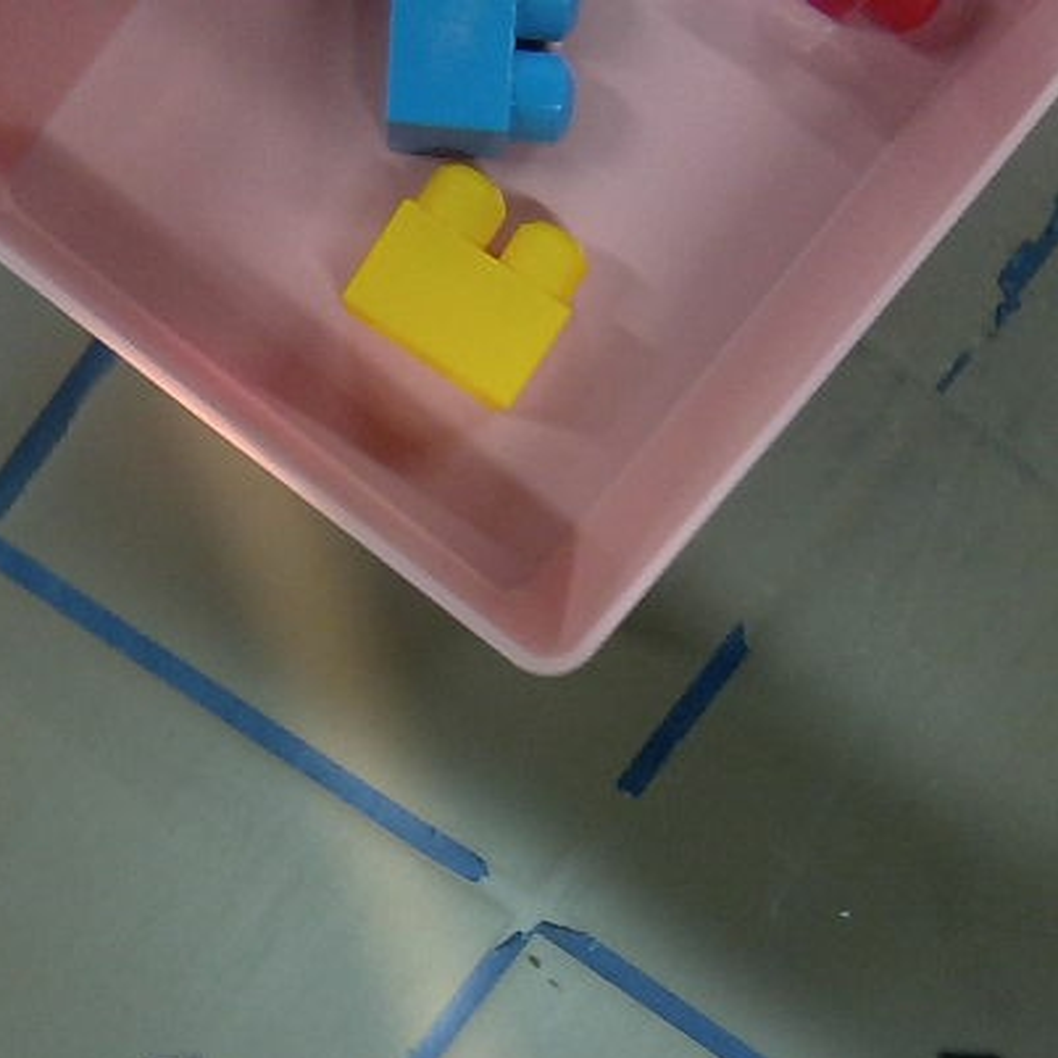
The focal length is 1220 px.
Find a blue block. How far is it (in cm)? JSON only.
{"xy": [469, 90], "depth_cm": 36.9}
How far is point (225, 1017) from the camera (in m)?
0.451
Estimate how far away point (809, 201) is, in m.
0.423
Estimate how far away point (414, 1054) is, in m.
0.459
